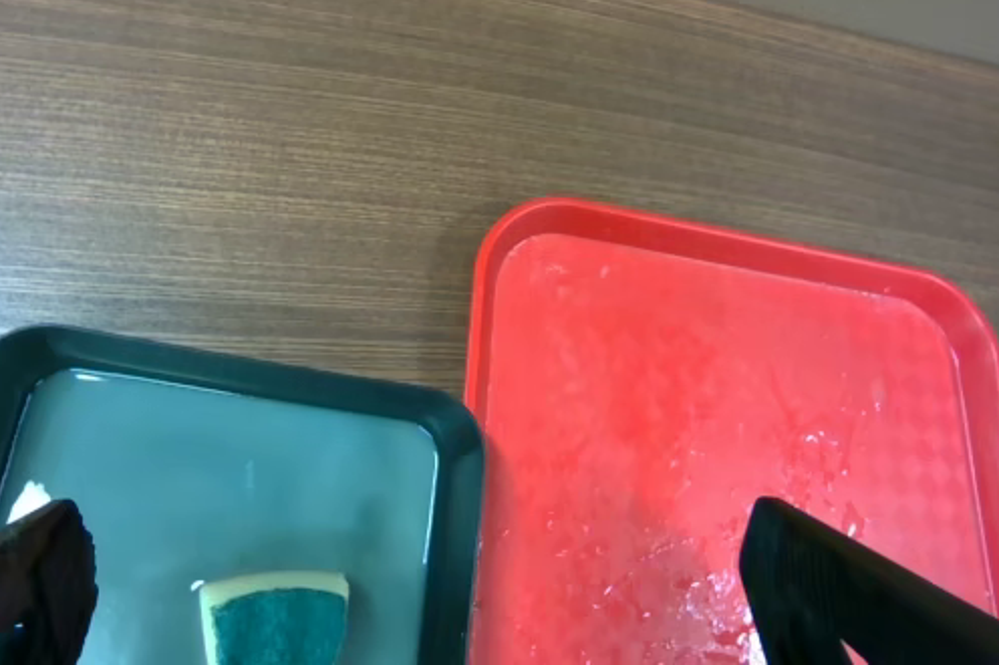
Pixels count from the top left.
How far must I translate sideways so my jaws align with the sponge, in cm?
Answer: 4.9 left
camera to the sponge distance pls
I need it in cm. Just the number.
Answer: 23.0
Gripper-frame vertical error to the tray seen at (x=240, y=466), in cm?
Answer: 10.6 down
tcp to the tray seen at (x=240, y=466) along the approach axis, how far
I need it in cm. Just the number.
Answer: 14.0
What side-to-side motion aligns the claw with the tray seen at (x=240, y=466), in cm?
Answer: 7.2 left
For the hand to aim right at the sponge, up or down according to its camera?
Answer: down
